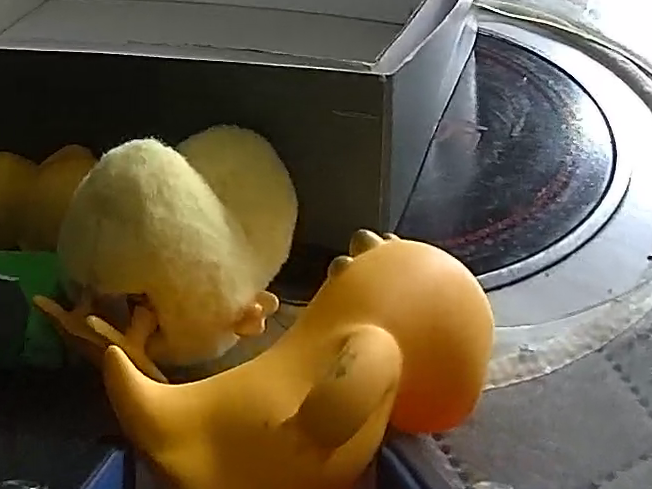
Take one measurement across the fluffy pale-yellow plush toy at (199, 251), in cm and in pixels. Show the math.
Actual span ~ 6.0 cm
Opposite edges: (66, 215), (276, 272)
Span in the image = sqrt((276 - 66)**2 + (272 - 215)**2) = 218 px
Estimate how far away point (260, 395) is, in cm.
13.8
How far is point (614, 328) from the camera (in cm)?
21.3
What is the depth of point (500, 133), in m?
0.31
